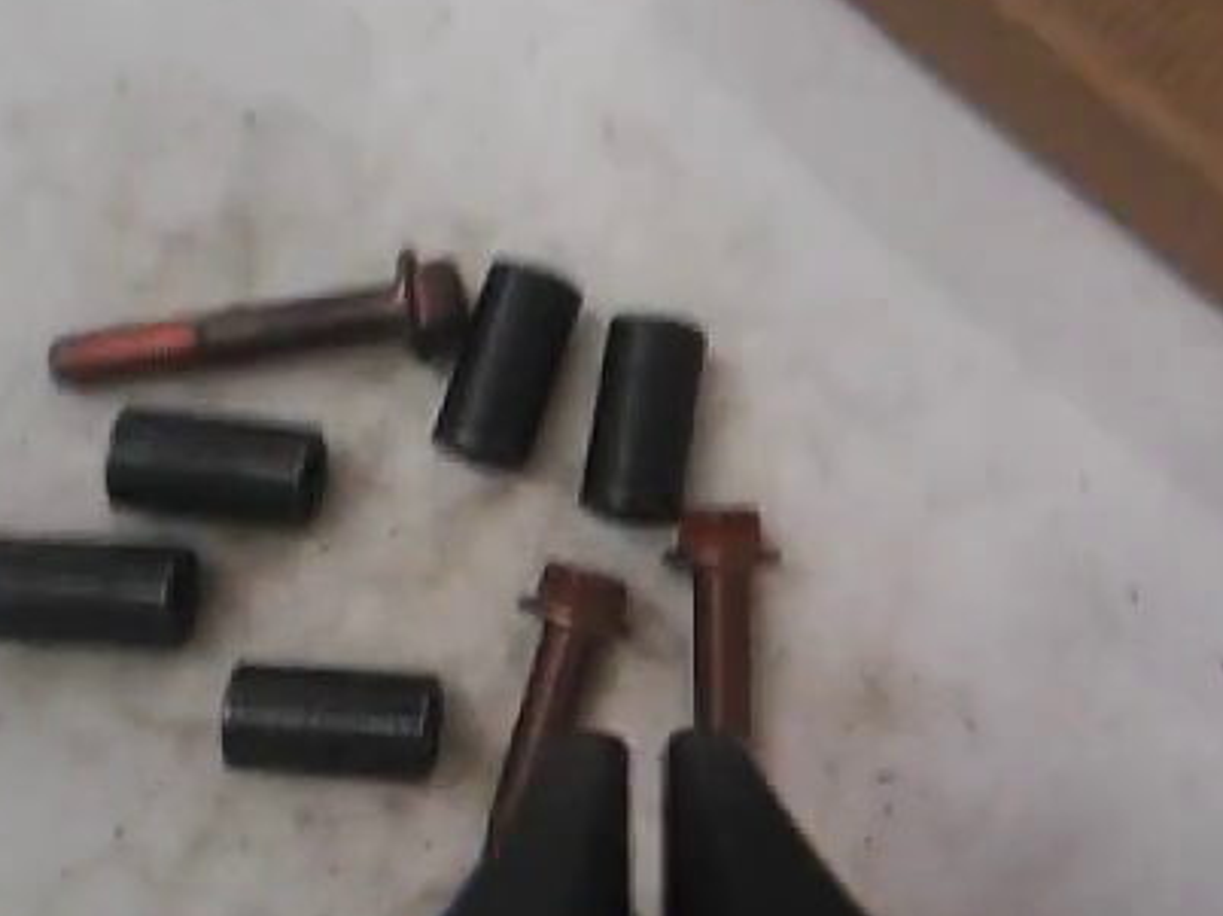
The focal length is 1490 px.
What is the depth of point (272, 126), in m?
0.280
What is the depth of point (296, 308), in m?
0.263
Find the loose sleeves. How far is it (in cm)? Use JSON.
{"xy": [214, 464], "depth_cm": 25.3}
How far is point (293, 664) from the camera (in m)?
0.252
